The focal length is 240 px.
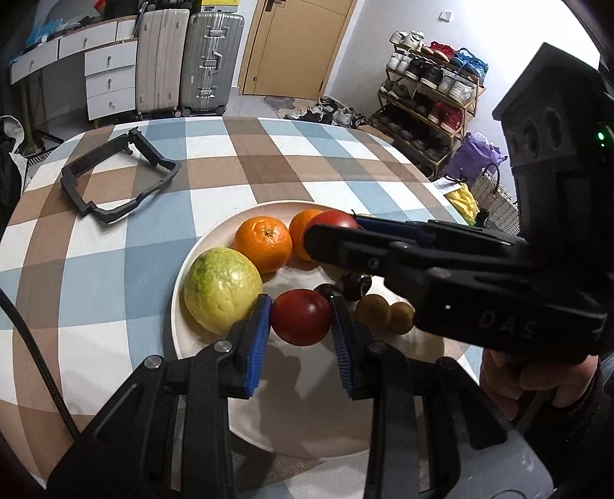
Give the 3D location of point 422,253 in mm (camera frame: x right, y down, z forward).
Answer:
(42, 4, 75)

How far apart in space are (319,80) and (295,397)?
2574mm

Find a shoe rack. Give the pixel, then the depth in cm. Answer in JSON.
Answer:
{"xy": [426, 96], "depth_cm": 119.3}

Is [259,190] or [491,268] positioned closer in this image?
[491,268]

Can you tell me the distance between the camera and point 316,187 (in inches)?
11.03

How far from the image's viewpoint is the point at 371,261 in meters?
0.094

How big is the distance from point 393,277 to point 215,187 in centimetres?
20.5

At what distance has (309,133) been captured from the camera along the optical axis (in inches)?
15.39

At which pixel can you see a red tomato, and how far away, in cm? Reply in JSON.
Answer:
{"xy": [301, 318], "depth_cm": 10.5}

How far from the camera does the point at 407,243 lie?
0.290 ft

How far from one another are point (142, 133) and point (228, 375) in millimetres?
360

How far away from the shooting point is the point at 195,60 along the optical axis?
3.258 feet

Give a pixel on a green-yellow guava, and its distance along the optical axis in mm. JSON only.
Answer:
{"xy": [221, 290], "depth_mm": 112}

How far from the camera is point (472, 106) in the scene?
0.999 metres

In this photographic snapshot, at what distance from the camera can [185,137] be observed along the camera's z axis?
0.285 m

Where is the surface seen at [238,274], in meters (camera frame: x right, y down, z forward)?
(-0.032, 0.018, 0.120)

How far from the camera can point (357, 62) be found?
68.48 inches

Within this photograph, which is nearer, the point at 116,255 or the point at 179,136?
the point at 116,255

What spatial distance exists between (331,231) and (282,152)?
0.798 feet

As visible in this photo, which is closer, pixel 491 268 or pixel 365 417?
pixel 491 268

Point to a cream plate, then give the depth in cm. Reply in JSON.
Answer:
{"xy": [301, 397], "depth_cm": 12.3}
